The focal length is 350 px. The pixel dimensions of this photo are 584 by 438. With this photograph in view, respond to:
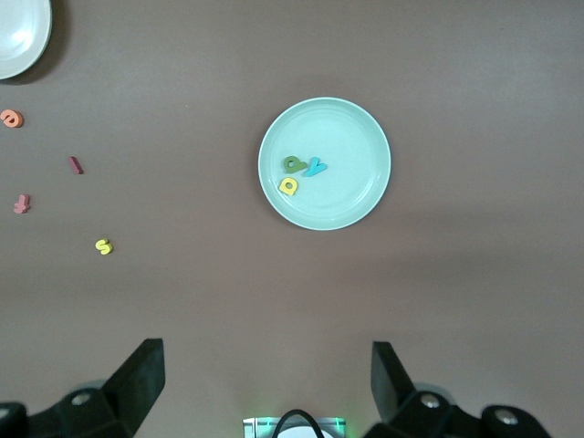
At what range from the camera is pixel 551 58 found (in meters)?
0.517

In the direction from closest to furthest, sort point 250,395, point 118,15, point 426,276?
point 118,15 → point 426,276 → point 250,395

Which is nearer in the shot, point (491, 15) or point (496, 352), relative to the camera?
point (491, 15)

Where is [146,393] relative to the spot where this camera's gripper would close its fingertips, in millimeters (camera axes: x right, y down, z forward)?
(-45, 6, -32)

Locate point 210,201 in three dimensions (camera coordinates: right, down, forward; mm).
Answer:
(-135, -31, 570)

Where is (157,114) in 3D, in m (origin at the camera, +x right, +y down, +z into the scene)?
(-0.209, -0.162, 0.536)

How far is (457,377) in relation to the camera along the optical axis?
25.72 inches

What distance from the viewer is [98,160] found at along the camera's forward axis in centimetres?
55.3

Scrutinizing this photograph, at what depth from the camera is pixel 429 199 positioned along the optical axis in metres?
0.569

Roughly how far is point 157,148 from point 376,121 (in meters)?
0.336

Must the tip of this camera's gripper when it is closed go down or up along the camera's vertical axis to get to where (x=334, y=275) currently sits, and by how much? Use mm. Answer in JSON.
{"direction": "down", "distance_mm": 33}

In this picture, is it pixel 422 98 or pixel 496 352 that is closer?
pixel 422 98

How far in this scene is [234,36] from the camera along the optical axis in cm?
51.0

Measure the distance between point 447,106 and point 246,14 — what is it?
0.326m

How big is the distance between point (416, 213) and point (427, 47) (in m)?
0.249

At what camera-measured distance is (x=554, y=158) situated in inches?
21.76

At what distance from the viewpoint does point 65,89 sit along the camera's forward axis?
52.8 cm

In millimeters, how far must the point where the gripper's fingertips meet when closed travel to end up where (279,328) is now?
483

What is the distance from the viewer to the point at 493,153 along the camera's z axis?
0.551 m

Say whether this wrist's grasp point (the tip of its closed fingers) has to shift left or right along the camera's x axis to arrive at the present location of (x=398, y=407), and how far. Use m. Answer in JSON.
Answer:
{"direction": "right", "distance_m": 0.044}

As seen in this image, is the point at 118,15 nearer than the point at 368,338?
Yes

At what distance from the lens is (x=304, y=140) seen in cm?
54.1

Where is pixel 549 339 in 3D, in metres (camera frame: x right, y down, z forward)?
(0.463, 0.216, 0.633)

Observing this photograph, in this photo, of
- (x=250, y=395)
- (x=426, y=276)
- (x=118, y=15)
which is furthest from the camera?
(x=250, y=395)

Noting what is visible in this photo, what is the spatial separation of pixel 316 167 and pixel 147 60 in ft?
0.970

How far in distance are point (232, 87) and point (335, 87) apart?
0.154 metres

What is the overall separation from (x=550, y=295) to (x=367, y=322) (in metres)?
0.323
